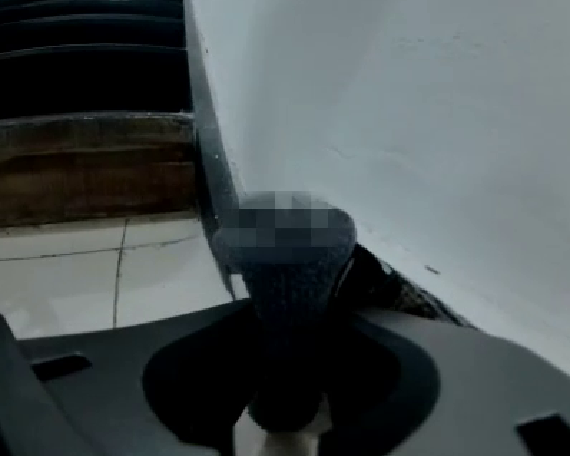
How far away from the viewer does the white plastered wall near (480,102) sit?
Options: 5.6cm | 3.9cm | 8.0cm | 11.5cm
5.6cm
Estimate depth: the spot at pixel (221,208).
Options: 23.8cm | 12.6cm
23.8cm
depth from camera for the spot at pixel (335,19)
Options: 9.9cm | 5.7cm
9.9cm
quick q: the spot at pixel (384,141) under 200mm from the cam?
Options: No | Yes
Yes
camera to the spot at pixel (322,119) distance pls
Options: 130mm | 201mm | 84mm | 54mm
130mm
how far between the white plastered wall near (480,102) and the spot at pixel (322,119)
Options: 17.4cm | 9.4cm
9.4cm
